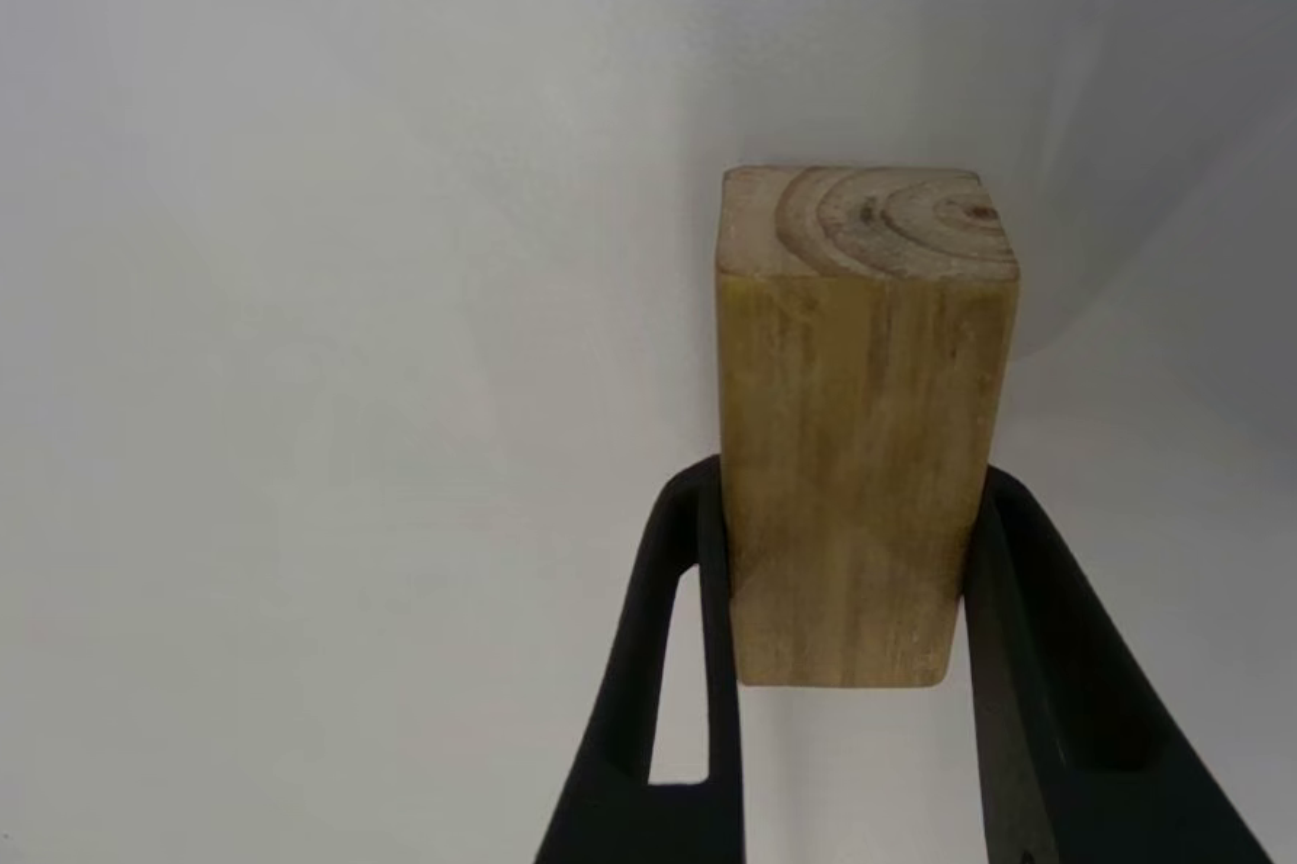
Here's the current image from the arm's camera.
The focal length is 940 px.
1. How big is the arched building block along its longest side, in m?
It measures roughly 0.063 m.
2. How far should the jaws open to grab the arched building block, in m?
That'd be about 0.028 m.
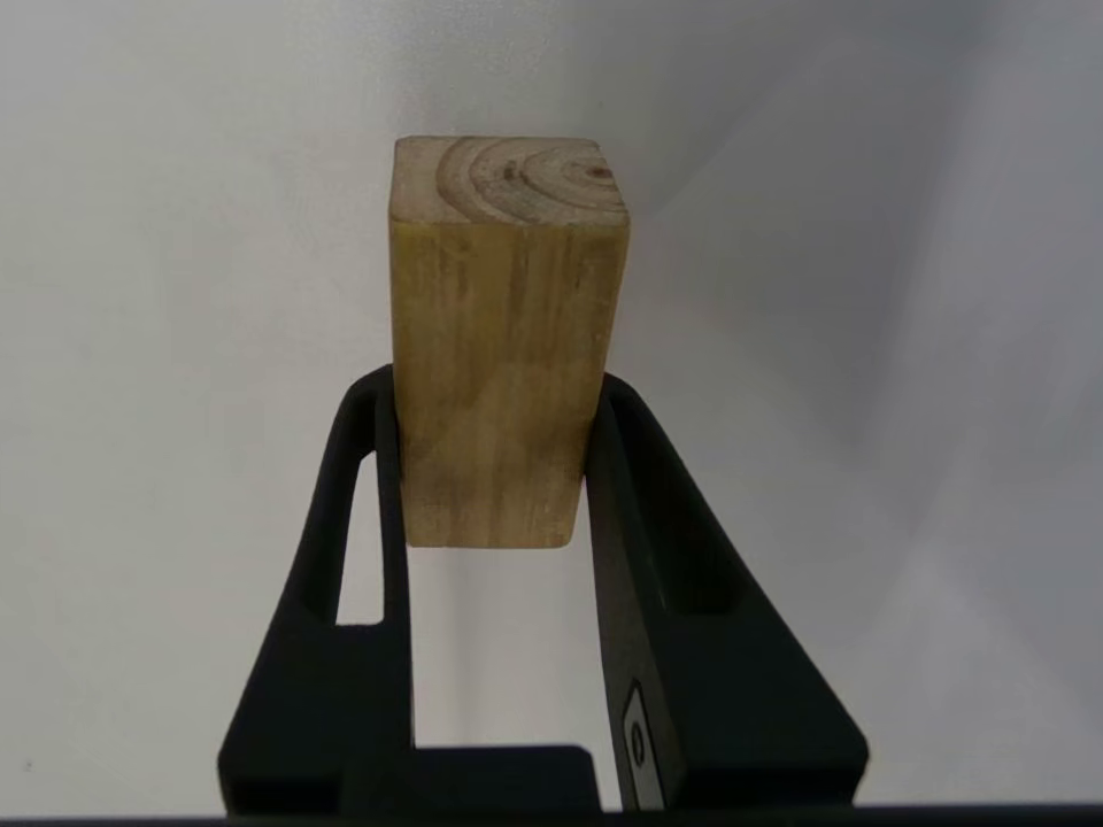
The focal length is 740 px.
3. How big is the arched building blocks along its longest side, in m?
It measures roughly 0.063 m.
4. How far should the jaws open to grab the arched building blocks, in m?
That'd be about 0.029 m.
